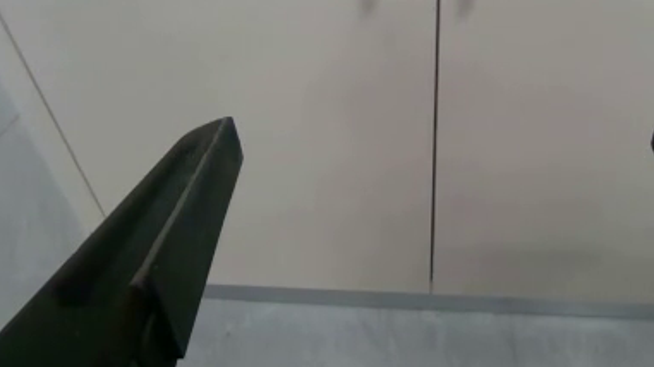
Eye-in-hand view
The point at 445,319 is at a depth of 31.8 in.
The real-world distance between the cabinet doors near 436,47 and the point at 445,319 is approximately 18.3 in.
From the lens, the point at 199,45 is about 20.6 in away.
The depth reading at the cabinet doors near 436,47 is 19.0 in.
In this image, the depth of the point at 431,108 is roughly 20.9 in.
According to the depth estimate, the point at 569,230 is 24.3 in from the camera.
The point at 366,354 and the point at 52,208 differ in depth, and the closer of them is the point at 52,208.
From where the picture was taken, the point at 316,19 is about 19.1 in away.
